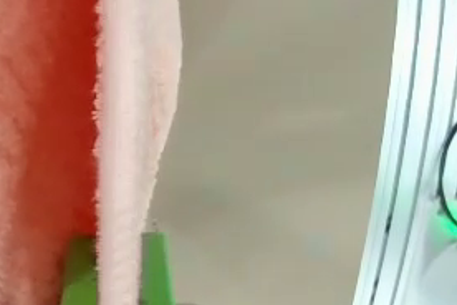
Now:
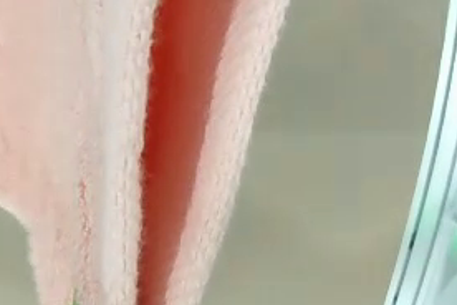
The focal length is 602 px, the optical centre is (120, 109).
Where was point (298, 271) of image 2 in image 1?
[264, 259]
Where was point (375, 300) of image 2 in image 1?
[346, 286]
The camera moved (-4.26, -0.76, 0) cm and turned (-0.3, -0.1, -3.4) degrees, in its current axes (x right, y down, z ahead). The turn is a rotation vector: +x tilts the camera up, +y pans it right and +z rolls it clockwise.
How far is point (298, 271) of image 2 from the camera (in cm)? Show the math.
Match in image 1: (264, 259)
Lens distortion: too large to triangulate
Depth ≈ 53.9 cm
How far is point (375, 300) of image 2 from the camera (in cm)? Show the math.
Match in image 1: (346, 286)
Lens distortion: too large to triangulate
Depth ≈ 54.4 cm
